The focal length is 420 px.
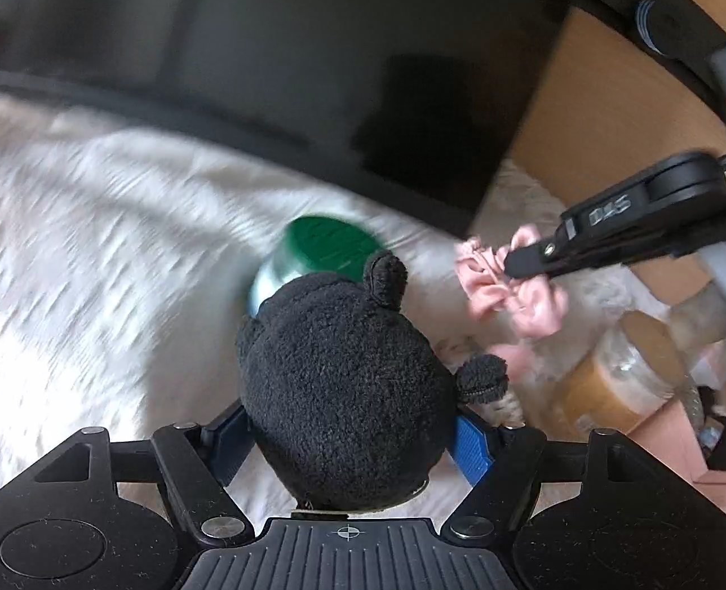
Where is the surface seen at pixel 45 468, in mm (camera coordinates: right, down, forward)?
(-67, 37, 65)

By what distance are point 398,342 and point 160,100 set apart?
0.867ft

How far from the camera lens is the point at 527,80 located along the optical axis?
0.224m

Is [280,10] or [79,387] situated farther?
[280,10]

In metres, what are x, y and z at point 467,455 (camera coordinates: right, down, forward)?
(0.029, 0.044, 0.108)

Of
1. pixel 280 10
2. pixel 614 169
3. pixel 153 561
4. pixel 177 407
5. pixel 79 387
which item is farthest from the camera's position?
pixel 614 169

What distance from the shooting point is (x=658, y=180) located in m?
0.127

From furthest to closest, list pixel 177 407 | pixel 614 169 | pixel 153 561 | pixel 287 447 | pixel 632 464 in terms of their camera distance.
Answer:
pixel 614 169
pixel 177 407
pixel 287 447
pixel 632 464
pixel 153 561

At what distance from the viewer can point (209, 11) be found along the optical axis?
8.66 inches

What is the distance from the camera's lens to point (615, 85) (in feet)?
1.040

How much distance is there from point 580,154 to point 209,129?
0.341 m

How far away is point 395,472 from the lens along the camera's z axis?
10.2 centimetres

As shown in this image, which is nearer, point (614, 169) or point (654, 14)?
point (654, 14)

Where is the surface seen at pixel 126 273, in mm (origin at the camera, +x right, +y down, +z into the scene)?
(-131, -13, 208)

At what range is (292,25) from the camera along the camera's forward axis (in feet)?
0.733

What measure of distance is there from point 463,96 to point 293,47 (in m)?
0.111

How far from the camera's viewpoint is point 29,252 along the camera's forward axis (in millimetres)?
188

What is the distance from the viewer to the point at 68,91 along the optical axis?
253 mm

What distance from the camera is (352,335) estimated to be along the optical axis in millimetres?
111

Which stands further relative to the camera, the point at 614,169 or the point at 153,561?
the point at 614,169

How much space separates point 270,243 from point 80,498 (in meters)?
0.229

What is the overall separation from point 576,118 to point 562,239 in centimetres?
24.6

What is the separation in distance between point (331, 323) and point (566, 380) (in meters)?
0.263
